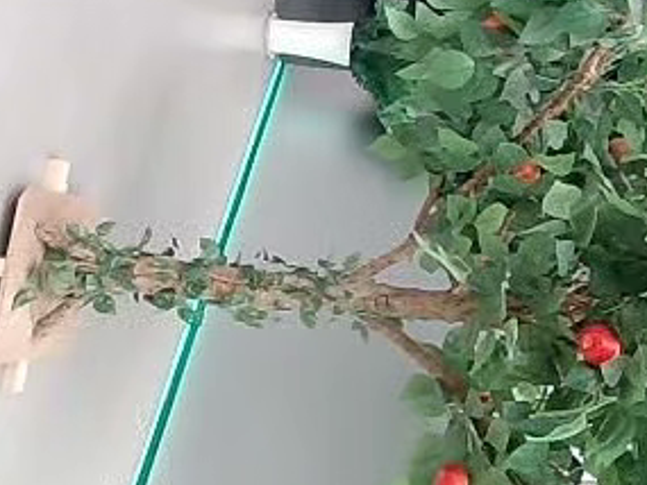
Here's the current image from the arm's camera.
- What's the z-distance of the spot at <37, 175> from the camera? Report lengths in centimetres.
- 69.7 cm
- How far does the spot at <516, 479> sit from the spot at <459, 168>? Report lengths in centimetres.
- 28.2 cm
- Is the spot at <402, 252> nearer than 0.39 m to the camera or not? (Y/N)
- N
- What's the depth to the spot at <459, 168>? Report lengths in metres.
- 0.663 m
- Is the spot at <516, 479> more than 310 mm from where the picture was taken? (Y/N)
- Y
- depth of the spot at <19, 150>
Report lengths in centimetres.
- 66.8 cm
